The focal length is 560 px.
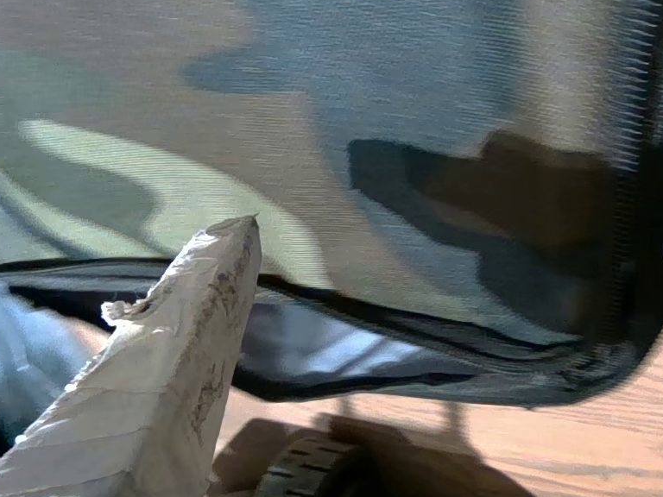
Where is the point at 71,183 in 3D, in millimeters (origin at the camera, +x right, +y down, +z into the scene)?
(-78, -20, 185)

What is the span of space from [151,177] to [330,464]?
1.149ft

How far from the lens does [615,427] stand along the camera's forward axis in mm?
375

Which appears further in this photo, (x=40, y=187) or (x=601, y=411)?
(x=601, y=411)

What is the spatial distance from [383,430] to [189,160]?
1.292 ft

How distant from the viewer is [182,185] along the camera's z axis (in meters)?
0.171

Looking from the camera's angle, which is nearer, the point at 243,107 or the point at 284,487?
the point at 243,107

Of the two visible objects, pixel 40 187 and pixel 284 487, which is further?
pixel 284 487

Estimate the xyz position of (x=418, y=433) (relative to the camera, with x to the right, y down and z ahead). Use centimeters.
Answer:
(7.7, 16.4, 48.1)

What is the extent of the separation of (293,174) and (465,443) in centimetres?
37.8

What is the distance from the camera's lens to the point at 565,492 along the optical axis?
43.7 centimetres

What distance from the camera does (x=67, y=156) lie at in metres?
0.180

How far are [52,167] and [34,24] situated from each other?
1.60 inches

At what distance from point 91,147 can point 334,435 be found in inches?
16.55

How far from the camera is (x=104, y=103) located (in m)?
0.168

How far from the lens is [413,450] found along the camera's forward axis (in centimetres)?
49.6

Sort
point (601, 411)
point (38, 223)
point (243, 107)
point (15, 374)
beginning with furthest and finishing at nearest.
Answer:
point (15, 374) → point (601, 411) → point (38, 223) → point (243, 107)

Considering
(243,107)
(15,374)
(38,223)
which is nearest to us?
(243,107)

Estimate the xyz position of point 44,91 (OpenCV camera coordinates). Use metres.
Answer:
(-0.080, -0.044, 0.173)

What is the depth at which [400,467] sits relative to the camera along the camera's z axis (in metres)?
0.514

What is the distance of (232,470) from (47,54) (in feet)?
1.894

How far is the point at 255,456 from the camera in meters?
0.626

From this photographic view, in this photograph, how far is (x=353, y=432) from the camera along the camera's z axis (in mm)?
519
